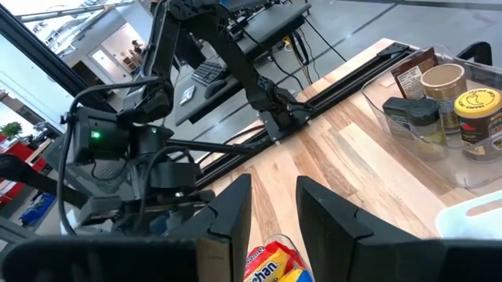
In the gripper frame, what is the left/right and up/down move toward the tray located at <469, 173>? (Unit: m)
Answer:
0.331 meters right / 0.128 meters down
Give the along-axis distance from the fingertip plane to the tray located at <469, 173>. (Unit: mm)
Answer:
259 millimeters
